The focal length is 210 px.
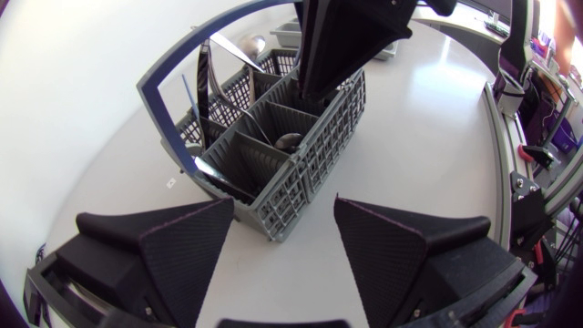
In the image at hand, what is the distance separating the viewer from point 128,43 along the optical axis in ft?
1.413

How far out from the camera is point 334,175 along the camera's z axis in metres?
0.274

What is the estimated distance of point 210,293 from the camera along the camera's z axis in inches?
7.71

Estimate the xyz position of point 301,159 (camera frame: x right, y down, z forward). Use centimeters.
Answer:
(1.4, 0.9, 16.3)

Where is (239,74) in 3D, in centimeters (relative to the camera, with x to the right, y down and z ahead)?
(-6.0, -10.2, 26.7)

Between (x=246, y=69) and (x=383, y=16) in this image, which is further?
(x=246, y=69)

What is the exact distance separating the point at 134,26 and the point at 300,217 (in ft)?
2.218

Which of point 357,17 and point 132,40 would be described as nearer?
point 357,17

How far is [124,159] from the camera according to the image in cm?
39.0

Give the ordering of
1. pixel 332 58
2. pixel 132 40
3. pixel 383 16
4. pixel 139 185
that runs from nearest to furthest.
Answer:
1. pixel 383 16
2. pixel 332 58
3. pixel 139 185
4. pixel 132 40

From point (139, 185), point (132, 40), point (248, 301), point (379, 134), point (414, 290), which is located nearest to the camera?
point (414, 290)

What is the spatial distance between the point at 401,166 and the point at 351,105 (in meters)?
0.122

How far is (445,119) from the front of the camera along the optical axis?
293 millimetres

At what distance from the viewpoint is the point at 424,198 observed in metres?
0.222

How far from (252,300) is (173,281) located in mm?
193

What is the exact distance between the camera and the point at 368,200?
0.789ft

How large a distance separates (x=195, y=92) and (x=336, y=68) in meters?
0.481

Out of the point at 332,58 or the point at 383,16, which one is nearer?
the point at 383,16

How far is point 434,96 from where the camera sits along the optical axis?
336 mm

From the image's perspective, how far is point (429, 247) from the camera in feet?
0.114

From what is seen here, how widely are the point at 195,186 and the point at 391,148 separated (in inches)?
12.20

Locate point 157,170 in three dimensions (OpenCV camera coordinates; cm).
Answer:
(-24.2, 4.3, 34.4)

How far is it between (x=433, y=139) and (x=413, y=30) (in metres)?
0.580
